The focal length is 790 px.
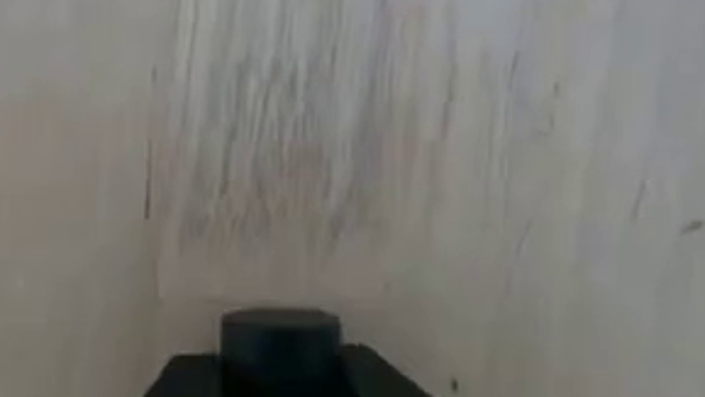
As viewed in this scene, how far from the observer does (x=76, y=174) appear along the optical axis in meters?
0.094

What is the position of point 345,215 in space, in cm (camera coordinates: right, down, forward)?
(-0.1, 0.2, 10.0)

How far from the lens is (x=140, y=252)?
9.6cm

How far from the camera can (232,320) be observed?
3.74 inches

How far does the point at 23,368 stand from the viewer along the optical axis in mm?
94

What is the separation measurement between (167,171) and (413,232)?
0.032 m

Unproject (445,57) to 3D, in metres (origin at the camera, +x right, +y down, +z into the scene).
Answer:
(0.011, -0.017, 0.101)

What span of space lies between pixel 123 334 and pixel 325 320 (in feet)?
0.083

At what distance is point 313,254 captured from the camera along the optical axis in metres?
0.099

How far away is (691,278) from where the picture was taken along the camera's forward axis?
0.351 feet

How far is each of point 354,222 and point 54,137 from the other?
1.53 inches

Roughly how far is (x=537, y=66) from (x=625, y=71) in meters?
0.011

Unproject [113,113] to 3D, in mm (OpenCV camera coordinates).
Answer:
(-30, -11, 95)

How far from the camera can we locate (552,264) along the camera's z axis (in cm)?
10.4

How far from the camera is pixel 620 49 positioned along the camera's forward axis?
105mm

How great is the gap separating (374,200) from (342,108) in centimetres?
1.2

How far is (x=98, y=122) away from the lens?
95 mm

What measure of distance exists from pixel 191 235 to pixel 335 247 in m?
0.018
